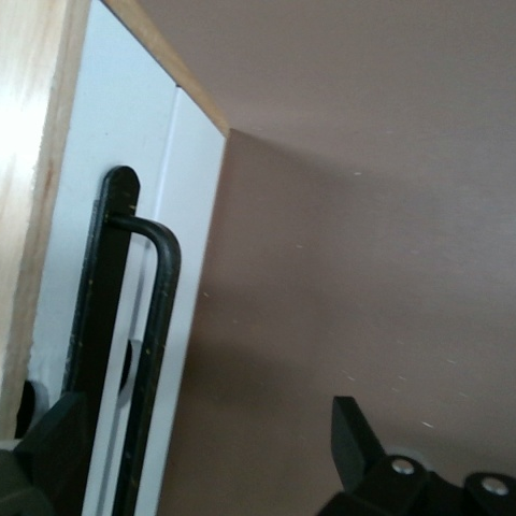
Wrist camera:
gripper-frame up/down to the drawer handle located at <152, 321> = Up 3.6 cm
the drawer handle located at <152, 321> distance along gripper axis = 1.5 cm
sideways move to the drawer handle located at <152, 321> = Left 2.5 cm
